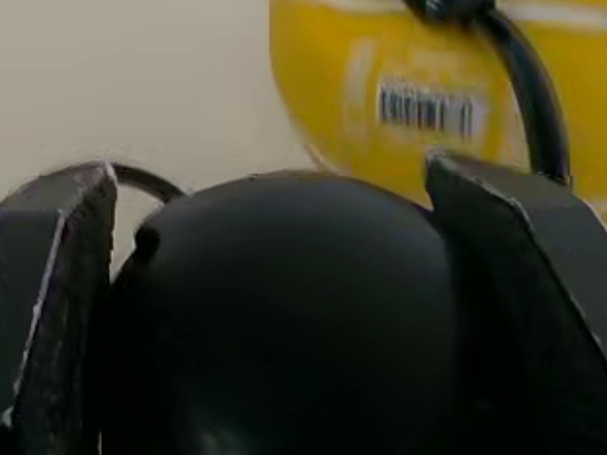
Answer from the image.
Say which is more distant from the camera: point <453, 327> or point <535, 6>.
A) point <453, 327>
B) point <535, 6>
B) point <535, 6>
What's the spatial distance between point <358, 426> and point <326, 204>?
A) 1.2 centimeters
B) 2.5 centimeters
B) 2.5 centimeters
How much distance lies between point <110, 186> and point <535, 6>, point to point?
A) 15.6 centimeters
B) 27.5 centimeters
A) 15.6 centimeters
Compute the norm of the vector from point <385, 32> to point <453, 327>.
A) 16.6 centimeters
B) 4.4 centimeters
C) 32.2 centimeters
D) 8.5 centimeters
A) 16.6 centimeters
